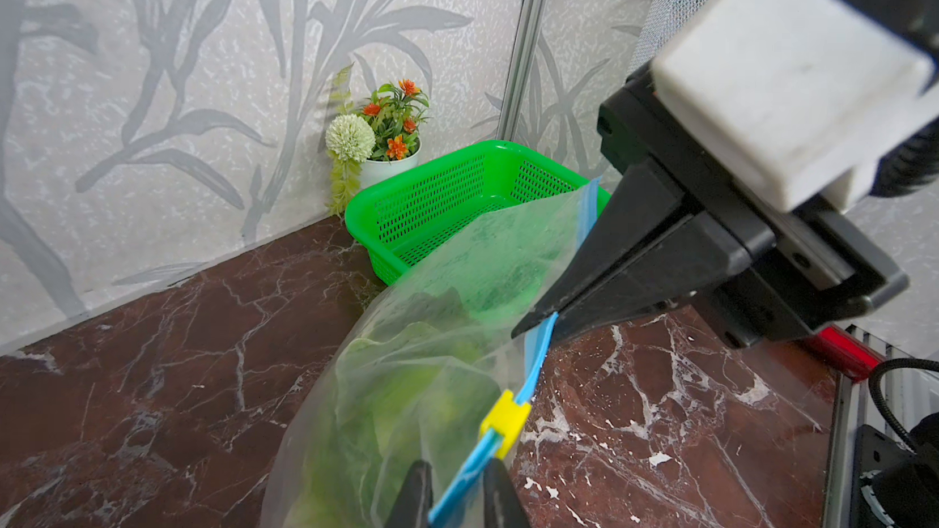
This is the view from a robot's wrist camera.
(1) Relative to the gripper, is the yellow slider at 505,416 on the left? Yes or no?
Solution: no
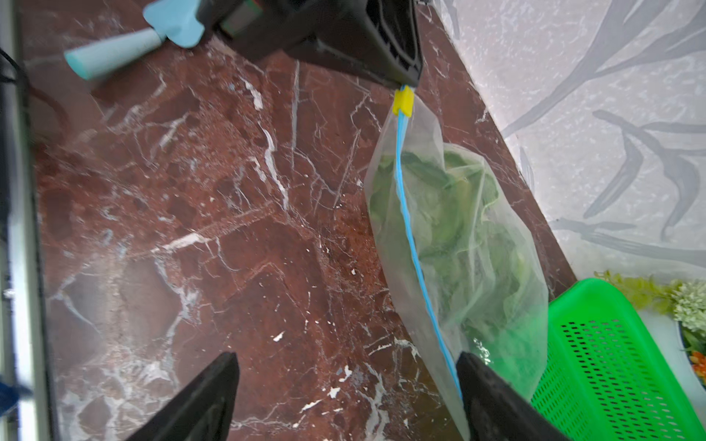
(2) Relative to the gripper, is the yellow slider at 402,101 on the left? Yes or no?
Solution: no
